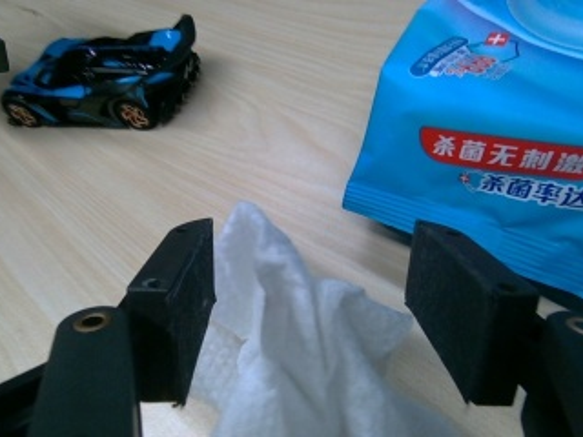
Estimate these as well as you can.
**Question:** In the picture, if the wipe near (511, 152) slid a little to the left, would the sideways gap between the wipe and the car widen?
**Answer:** no

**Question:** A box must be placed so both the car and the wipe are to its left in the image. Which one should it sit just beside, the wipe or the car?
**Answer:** the wipe

